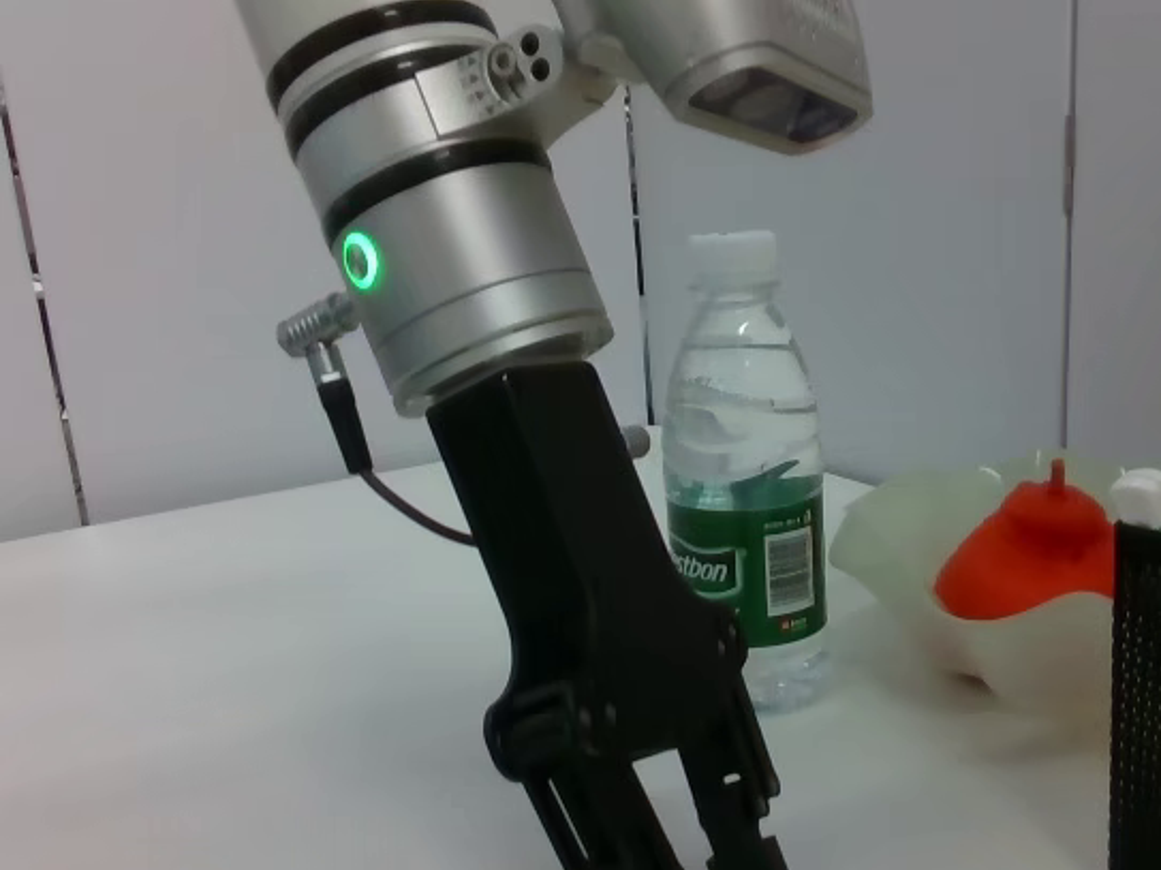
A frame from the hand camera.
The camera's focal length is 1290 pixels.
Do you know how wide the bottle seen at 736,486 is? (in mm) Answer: 59 mm.
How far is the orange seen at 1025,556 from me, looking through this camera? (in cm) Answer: 48.9 cm.
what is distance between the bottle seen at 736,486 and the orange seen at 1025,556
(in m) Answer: 0.116 m.
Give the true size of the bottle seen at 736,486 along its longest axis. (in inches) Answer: 6.9 in.
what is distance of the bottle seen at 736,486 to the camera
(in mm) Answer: 460 mm.
